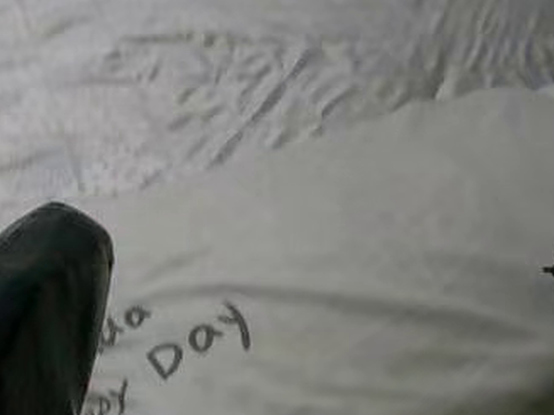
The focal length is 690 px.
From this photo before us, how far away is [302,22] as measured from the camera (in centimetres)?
99.9

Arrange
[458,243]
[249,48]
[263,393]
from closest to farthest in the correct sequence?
[263,393], [458,243], [249,48]

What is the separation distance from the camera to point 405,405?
1.138 ft

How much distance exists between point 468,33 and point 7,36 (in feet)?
2.160

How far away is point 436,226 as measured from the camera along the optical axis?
1.407 ft

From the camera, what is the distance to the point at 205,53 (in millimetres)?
884

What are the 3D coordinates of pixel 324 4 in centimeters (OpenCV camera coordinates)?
(7.0, -30.5, 105.5)

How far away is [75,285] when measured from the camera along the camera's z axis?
0.284 ft

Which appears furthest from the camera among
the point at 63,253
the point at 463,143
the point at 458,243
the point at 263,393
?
the point at 463,143

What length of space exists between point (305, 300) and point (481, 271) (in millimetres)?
108

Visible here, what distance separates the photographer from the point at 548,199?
0.467m

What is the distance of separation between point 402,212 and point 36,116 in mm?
445

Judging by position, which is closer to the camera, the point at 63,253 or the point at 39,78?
the point at 63,253

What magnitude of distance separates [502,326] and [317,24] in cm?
69.9

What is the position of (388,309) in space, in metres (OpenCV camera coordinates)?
(0.061, 0.056, 0.380)

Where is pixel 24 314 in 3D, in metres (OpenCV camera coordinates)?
(-0.026, 0.011, 0.071)

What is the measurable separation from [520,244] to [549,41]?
0.764 meters

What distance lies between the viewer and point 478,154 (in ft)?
1.646

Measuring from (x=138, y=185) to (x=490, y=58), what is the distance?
594 millimetres

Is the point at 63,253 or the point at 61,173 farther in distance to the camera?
the point at 61,173

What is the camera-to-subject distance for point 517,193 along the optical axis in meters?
0.465

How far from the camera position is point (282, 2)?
3.397 ft

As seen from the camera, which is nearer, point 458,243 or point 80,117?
point 458,243
